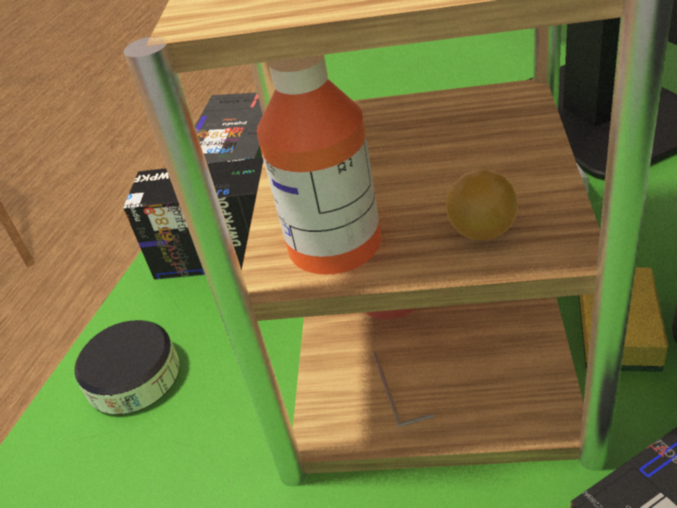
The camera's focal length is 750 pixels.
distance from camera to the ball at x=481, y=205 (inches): 17.0
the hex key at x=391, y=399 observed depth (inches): 23.1
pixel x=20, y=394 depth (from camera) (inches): 75.7
